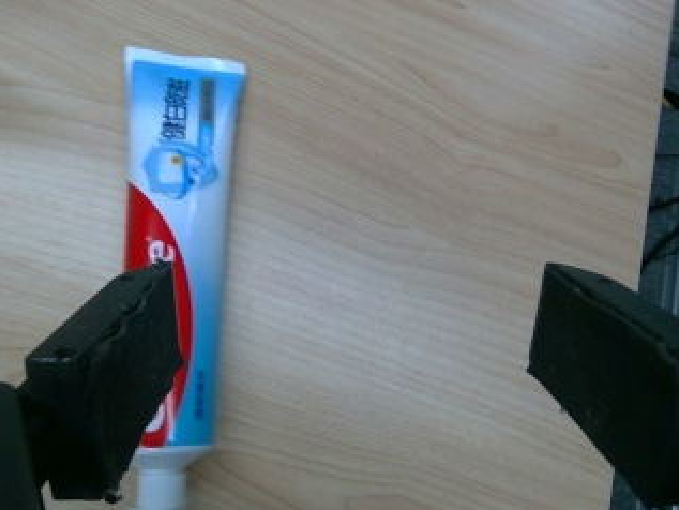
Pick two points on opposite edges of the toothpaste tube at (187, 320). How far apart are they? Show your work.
Actual size ≈ 18.8 cm
Endpoints: (185, 58), (189, 463)
Size in pixels = √((189 - 185)² + (463 - 58)²) = 405 px
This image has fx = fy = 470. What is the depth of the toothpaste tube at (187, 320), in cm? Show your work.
Depth = focal length · actual size / size in pixels = 470 · 18.8 / 405 = 21.8 cm
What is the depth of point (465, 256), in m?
0.239
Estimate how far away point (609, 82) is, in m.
0.287
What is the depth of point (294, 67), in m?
0.253
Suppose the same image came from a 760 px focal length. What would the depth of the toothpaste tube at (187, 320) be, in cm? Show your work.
Depth = focal length · actual size / size in pixels = 760 · 18.8 / 405 = 35.3 cm
